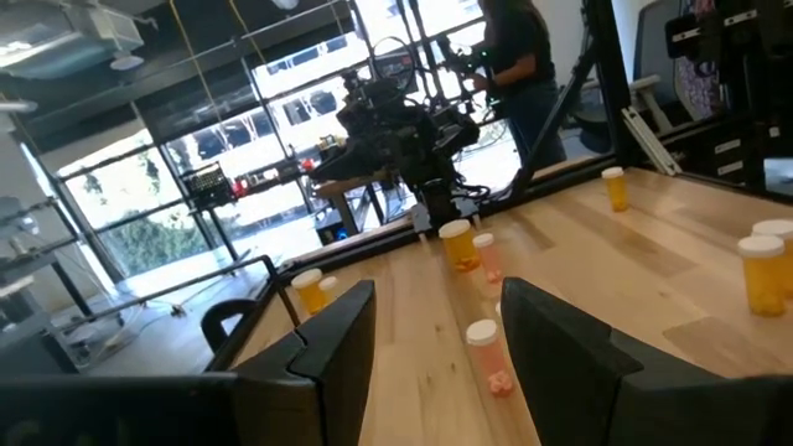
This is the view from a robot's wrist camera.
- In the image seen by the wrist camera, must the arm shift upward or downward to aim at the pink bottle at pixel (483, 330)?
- Nudge it down.
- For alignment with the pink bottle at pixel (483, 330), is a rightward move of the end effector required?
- yes
